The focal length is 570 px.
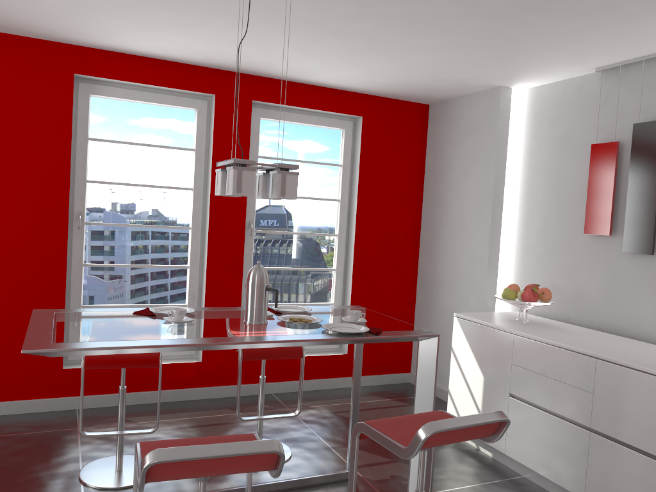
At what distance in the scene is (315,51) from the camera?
378cm

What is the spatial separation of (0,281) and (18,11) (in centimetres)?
176

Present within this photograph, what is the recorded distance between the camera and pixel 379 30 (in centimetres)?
328

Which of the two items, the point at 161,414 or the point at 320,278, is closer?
the point at 161,414

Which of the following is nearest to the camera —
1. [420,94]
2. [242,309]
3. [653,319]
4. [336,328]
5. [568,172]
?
[336,328]

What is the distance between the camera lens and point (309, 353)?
5.01 metres

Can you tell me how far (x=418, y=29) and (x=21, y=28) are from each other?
2.54 m

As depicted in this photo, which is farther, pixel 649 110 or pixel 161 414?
pixel 161 414

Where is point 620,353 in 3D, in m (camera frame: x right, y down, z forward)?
(1.55, 0.57, 3.01)

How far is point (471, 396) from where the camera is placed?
3.86 meters

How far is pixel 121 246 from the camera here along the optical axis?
432cm

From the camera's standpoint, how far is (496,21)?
3.03 meters

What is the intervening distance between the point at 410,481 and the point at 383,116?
3267mm

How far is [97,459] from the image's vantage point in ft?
11.0

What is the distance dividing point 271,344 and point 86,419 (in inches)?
91.7

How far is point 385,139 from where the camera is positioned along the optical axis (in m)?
5.08

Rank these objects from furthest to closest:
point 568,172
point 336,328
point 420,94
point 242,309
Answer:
point 420,94
point 568,172
point 242,309
point 336,328

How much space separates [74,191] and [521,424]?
11.3ft

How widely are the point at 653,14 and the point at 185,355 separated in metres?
3.86

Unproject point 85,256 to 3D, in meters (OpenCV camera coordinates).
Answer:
(-1.80, 0.08, 4.22)

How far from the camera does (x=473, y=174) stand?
15.2ft

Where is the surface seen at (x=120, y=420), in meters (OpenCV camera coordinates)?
(-1.16, 0.98, 3.17)

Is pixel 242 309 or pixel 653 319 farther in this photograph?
pixel 653 319
